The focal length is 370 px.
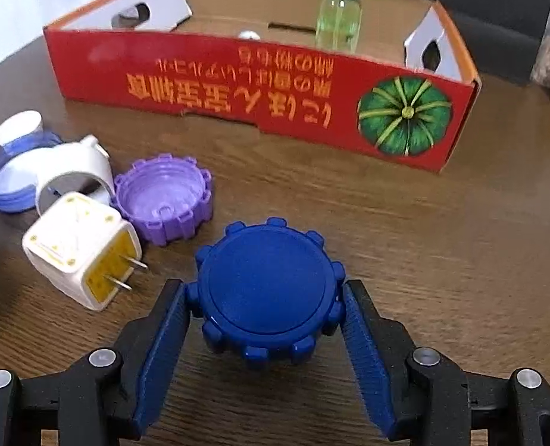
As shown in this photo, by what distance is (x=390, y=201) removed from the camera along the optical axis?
21.1 centimetres

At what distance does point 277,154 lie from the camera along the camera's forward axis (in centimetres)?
23.3

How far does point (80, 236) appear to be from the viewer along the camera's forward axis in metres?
0.142

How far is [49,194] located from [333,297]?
144 millimetres

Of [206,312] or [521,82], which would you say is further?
[521,82]

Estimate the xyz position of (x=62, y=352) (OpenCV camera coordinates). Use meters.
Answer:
(-0.095, 0.061, 0.137)

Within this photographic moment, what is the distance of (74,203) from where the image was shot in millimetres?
154

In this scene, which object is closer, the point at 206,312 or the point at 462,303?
the point at 206,312

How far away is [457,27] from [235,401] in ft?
1.383

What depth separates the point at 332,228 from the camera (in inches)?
7.67

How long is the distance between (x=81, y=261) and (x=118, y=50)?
16.7 centimetres

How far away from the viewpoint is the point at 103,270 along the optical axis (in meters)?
0.145

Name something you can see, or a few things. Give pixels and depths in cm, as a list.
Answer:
- purple toothed cap (164, 199): 18.1 cm
- white plug adapter (79, 253): 13.7 cm
- red cardboard box (258, 91): 22.2 cm
- dark blue toothed cap (264, 282): 11.4 cm
- green spray bottle (338, 8): 21.8 cm

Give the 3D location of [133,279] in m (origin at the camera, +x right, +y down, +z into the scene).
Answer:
(-0.068, 0.028, 0.167)

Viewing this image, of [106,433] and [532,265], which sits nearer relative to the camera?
[106,433]

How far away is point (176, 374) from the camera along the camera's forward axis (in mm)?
138

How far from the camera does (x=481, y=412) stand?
0.206 ft
